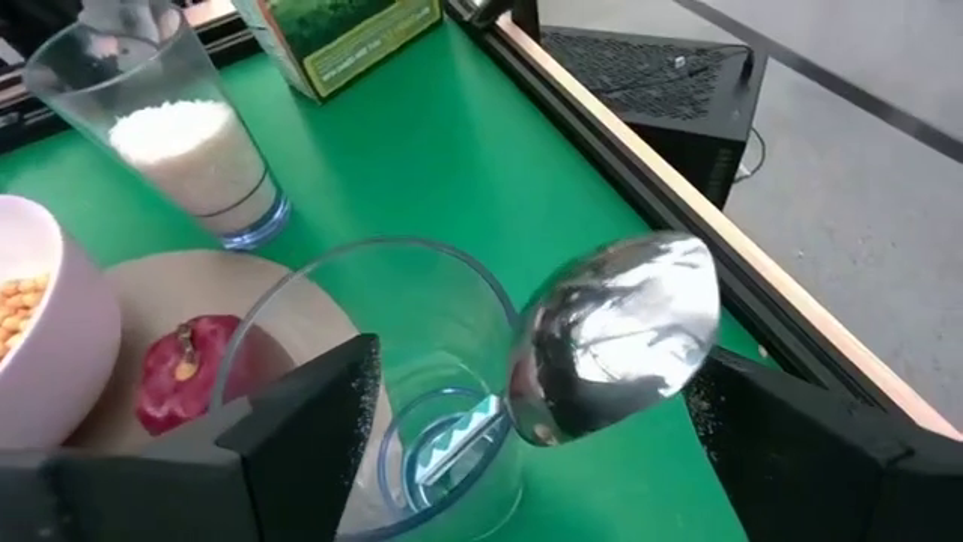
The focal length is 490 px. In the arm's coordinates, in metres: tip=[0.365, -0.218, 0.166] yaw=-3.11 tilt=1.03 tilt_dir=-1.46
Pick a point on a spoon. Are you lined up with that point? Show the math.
Spoon: at (610, 339)
Going straight down, the gripper lands at: (557, 518)
Error right in the image: about 0.015 m
Error up in the image: about -0.004 m
Image right, in the arm's axes = (cos(yaw), sin(yaw)) = (cos(-3.11), sin(-3.11)) = (-1.000, -0.032)
Image up, in the arm's axes = (-sin(yaw), cos(yaw)) = (0.032, -1.000)
Move = error right * image right + error up * image up = 0.015 * (-1.000, -0.032) + (-0.004) * (0.032, -1.000) = (-0.015, 0.004) m
New position = tip + move = (0.365, -0.218) + (-0.015, 0.004) = (0.350, -0.214) m
Distance to move = sqrt((-0.015)^2 + 0.004^2) = 0.016 m
Lined up (within 0.02 m)? 0.016 < 0.02, so yes
